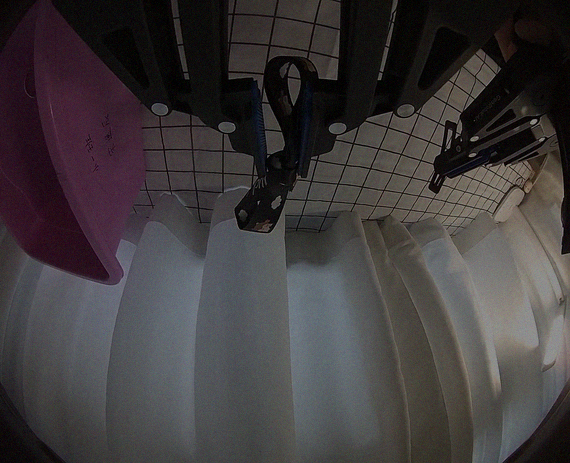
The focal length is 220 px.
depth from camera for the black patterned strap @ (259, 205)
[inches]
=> 5.4 inches from the camera.
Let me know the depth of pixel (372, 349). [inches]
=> Roughly 9.5 inches from the viewpoint.
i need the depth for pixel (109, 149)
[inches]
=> Approximately 6.6 inches.
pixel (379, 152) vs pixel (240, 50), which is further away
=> Pixel (379, 152).
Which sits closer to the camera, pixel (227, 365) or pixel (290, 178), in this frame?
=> Pixel (290, 178), I think.
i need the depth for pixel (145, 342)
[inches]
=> It's about 7.7 inches away.
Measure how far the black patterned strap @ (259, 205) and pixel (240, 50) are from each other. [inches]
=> roughly 8.1 inches
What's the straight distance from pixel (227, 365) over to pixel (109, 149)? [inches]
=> approx 9.9 inches
